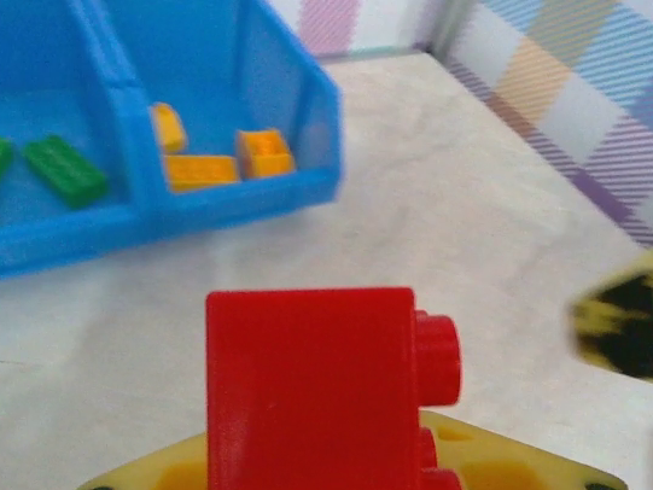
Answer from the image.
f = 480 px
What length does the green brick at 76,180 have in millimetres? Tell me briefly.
My estimate is 67 mm.

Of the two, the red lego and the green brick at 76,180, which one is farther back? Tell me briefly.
The green brick, by depth.

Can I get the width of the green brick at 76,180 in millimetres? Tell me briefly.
About 35 mm, judging by the image.

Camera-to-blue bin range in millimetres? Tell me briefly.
Maybe 463 mm.

